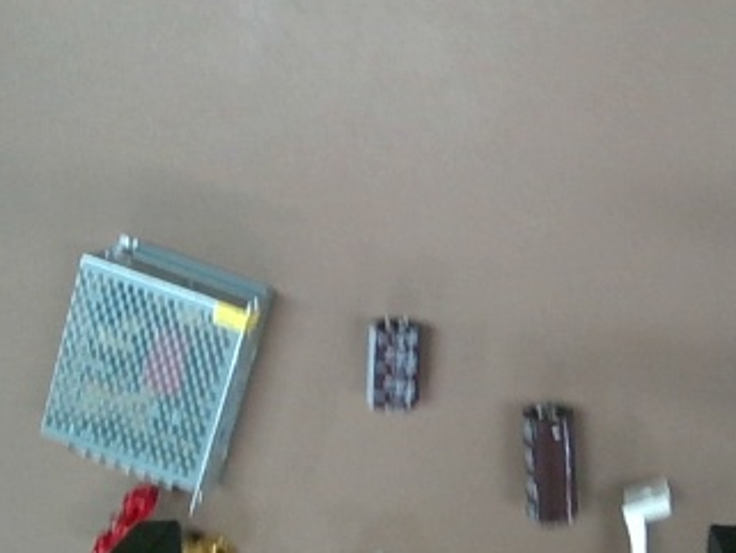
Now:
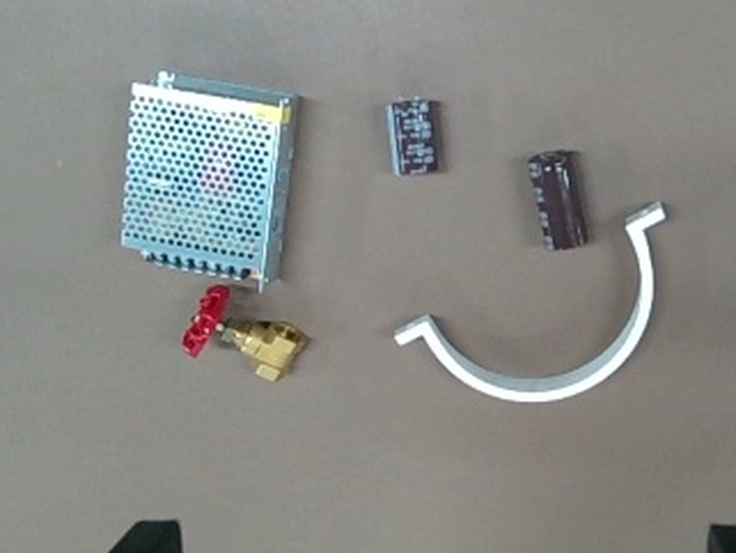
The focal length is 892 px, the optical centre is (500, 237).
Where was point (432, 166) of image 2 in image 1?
[411, 397]
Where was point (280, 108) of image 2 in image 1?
[247, 312]
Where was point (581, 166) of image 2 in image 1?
[582, 427]
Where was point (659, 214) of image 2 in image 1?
[664, 503]
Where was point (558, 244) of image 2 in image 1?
[543, 508]
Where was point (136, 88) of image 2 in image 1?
[86, 261]
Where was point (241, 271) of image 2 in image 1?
[174, 482]
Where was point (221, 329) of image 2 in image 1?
hidden
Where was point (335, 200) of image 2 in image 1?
[296, 412]
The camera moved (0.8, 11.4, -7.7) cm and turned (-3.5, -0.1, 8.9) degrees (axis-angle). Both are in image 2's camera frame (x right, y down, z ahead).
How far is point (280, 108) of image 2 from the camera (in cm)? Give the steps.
Match in image 1: (247, 312)
Lens distortion: small
Without the rotation = (247, 312) rotated by (3.5, 0.1, -8.9) degrees = (260, 295)
Disparity in y = 295 - 108 = 187 px
Pixels from centre = 295 - 237 = 58 px
Depth = (focal length * move down - pixels from centre * move ahead) / disparity = (892 * 11.4 - 58 * (-7.7)) / 187 = (10168.8 - (-446.6)) / 187 = 10615.4 / 187 = 56.8 cm
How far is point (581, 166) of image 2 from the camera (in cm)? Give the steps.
Match in image 1: (582, 427)
Lens distortion: small
Without the rotation = (582, 427) rotated by (3.5, 0.1, -8.9) degrees = (607, 356)
Disparity in y = 356 - 166 = 190 px
Pixels from centre = 356 - 237 = 119 px
Depth = (focal length * move down - pixels from centre * move ahead) / disparity = (892 * 11.4 - 119 * (-7.7)) / 190 = (10168.8 - (-916.3)) / 190 = 11085.1 / 190 = 58.3 cm
